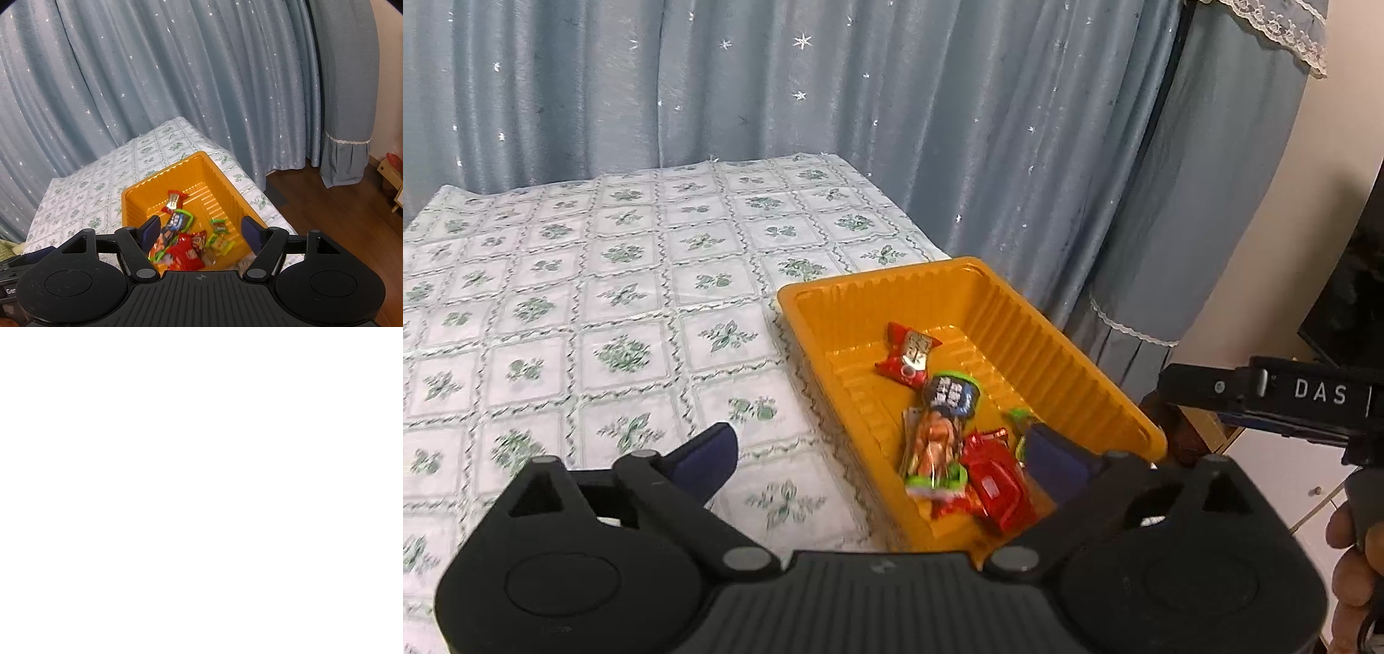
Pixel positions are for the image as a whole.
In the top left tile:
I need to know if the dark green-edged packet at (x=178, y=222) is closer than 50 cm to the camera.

yes

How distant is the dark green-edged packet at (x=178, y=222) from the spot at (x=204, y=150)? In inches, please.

~10.5 in

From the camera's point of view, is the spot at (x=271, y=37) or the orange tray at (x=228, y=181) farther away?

the spot at (x=271, y=37)

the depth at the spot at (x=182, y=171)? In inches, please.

~16.9 in

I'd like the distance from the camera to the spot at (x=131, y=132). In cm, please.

~87.1 cm

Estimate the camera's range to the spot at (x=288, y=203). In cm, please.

~119.5 cm

